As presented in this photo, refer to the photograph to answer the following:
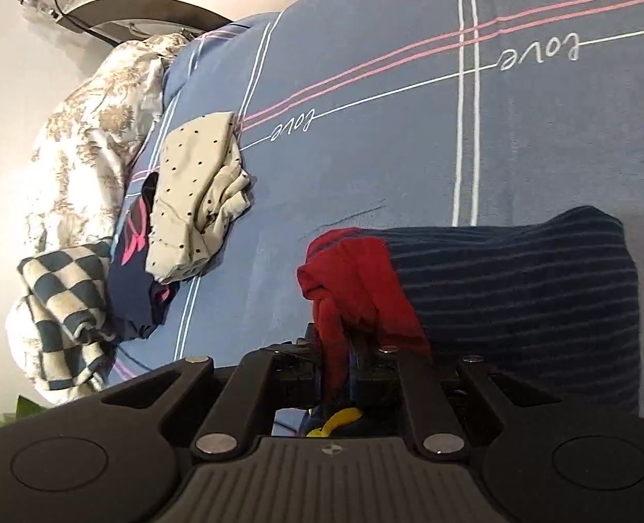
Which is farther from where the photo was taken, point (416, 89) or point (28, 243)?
point (28, 243)

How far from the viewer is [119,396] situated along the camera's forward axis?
72mm

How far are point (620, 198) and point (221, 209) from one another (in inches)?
13.41

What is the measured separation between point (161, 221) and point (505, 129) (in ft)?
1.147

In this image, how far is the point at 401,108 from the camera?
0.275 m

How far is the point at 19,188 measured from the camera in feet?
2.689

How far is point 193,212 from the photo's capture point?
0.380 m

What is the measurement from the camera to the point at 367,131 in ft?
0.972

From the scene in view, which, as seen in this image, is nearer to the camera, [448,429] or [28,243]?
[448,429]

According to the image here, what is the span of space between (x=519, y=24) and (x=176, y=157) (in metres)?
0.387

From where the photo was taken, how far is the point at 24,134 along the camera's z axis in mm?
810

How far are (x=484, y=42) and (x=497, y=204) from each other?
131 millimetres

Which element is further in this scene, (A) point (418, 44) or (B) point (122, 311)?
(B) point (122, 311)

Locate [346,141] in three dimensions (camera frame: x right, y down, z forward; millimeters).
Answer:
(20, -99, 309)

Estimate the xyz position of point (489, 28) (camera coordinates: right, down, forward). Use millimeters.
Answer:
(123, -169, 228)

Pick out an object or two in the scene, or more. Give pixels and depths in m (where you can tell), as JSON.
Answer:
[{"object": "floral quilt", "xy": [87, 148], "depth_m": 0.705}, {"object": "navy garment", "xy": [518, 293]}]

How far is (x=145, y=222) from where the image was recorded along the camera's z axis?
0.459m

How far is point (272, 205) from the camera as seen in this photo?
1.186 ft
